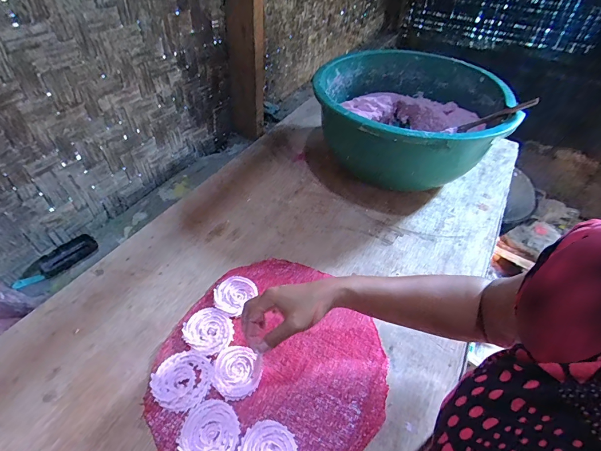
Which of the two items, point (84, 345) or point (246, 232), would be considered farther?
point (246, 232)

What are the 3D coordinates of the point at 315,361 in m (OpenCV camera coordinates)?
(0.023, 0.208, 0.511)

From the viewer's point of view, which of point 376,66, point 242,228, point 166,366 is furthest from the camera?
point 376,66

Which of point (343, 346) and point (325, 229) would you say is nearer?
point (343, 346)

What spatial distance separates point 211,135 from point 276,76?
0.368 meters

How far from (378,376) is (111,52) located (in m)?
0.782

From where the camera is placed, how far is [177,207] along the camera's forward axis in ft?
2.378

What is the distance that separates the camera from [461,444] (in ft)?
0.888

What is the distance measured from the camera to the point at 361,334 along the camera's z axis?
1.786 feet

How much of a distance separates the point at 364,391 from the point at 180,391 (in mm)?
262

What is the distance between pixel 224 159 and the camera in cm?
100.7

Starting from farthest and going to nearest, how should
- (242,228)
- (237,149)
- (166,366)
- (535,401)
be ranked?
1. (237,149)
2. (242,228)
3. (166,366)
4. (535,401)

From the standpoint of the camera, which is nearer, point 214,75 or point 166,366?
point 166,366

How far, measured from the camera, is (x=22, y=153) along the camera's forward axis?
61.5 centimetres

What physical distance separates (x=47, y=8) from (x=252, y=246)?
0.532m

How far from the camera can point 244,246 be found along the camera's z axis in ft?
2.210

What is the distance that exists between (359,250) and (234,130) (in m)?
0.608

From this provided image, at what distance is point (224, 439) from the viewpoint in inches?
16.86

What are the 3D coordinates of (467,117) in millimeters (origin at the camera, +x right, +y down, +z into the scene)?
(419, -272, 836)

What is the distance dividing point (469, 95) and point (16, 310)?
43.81 inches

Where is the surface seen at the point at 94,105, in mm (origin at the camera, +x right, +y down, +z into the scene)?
(-427, -249, 692)

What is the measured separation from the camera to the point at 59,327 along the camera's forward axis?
53.7 cm

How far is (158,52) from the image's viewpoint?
0.766 metres
